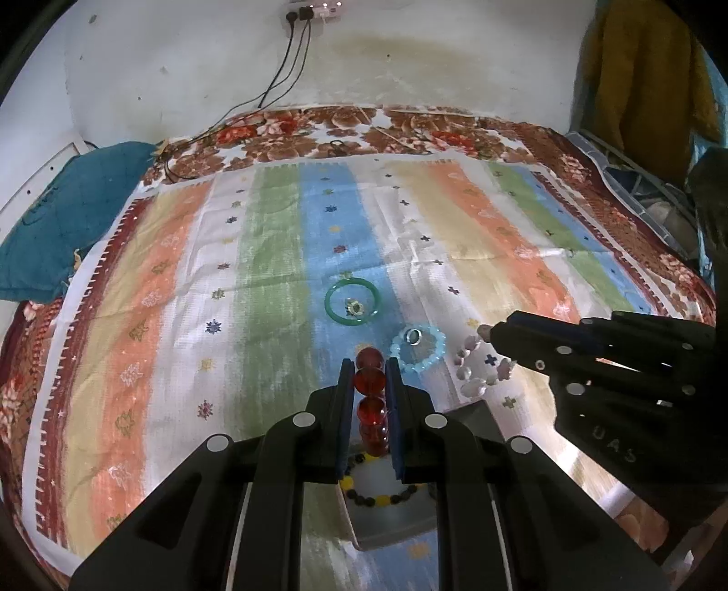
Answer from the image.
> Work out how far the tray at (x=390, y=523) is from the camera's viewpoint. Measure in cm. Answer in JSON.
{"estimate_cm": 19.5}
> Work out how far the point at (x=229, y=81) is from the camera's viewpoint. Measure in cm. Answer in JSON.
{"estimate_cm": 60.5}
> Work out how far the point at (x=330, y=291) is from the camera's viewpoint. Measure in cm. Answer in JSON.
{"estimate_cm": 37.6}
